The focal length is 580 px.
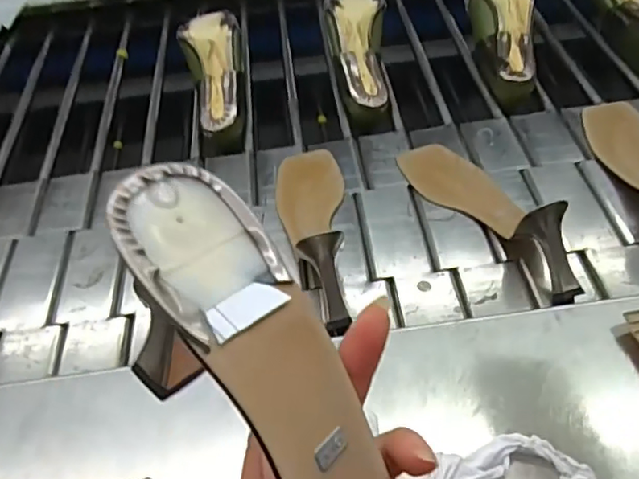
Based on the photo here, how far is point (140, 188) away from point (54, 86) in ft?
2.69

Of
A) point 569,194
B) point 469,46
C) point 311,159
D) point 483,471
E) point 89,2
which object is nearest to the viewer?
point 483,471

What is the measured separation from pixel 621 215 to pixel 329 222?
12.09 inches

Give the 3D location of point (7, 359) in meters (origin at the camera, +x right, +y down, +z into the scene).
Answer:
(-0.296, 0.114, 0.549)

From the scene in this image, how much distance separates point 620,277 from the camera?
546mm

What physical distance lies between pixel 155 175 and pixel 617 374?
40.9cm

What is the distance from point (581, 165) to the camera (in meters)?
0.66

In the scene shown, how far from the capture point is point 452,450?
1.340 ft

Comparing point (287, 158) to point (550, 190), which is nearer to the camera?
point (550, 190)

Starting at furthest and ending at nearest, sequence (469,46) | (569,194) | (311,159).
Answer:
1. (469,46)
2. (311,159)
3. (569,194)

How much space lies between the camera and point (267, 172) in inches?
27.19

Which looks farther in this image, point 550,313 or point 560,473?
point 550,313

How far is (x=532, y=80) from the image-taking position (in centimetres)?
75.0

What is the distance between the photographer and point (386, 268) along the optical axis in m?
0.58

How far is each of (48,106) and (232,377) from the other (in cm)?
81.9

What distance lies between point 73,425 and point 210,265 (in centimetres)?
34.2

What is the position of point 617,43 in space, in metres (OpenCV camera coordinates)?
(0.419, -0.275, 0.814)

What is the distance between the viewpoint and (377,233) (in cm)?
61.2

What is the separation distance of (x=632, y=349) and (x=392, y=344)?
186 mm

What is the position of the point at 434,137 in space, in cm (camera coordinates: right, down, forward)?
(14.2, -12.6, 71.5)

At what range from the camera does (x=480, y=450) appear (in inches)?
15.93

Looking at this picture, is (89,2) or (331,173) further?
(89,2)

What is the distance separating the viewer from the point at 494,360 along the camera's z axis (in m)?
0.46
